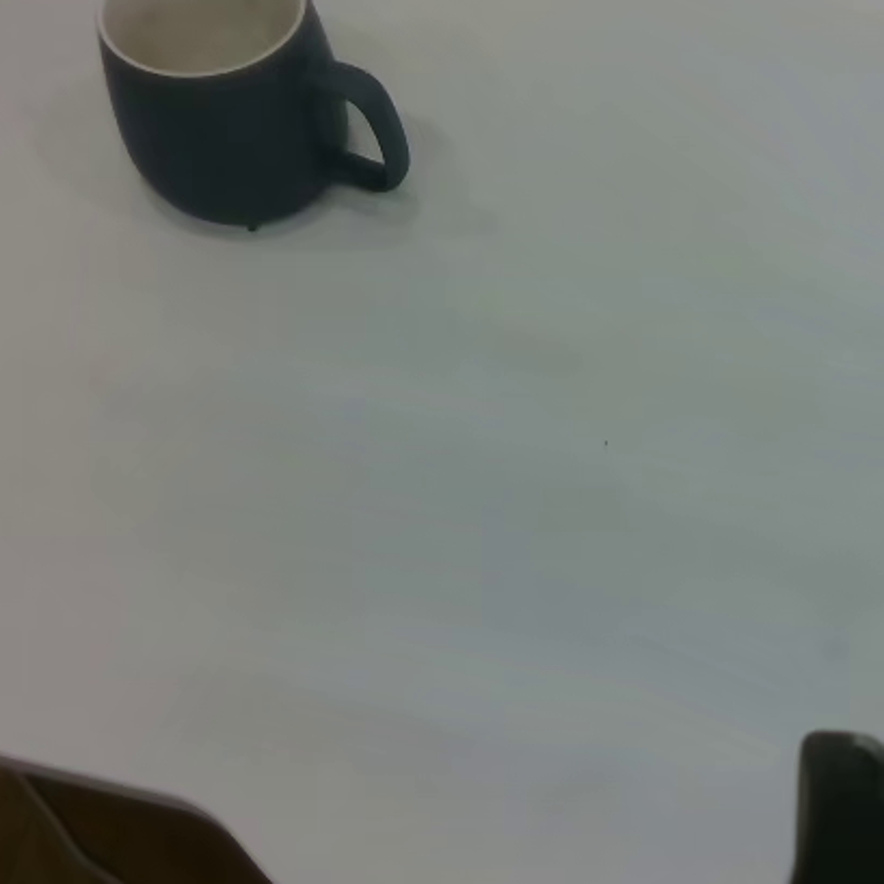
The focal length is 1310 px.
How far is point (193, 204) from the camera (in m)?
0.567
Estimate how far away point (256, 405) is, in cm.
53.7
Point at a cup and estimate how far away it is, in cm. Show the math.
Position in the image: (225, 81)
Opposite edges: (114, 114), (331, 54)
Size in pixels = sqrt((331 - 114)**2 + (114 - 54)**2) = 225 px
True size ~ 9.1 cm
Depth = focal length * true size / size in pixels = 1310 * 9.1 / 225 = 53.0 cm
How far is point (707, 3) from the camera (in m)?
0.656
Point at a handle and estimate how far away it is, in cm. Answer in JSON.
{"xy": [336, 76], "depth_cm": 52.7}
